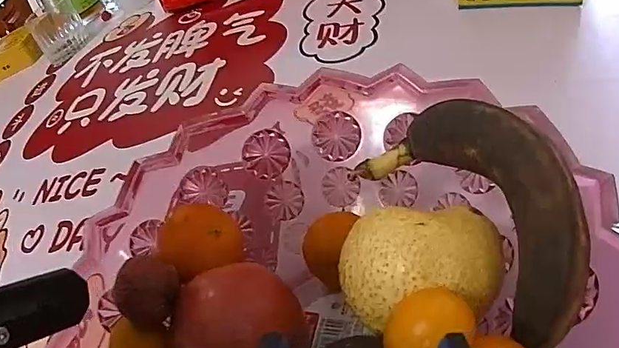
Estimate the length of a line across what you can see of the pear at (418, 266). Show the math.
Physical size ≈ 6.9 cm
Opposite edges: (339, 273), (504, 259)
Size in the image = √((504 - 339)² + (273 - 259)²) = 166 px
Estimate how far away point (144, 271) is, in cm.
18.3
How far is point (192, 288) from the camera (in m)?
0.19
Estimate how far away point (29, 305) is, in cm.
10.3
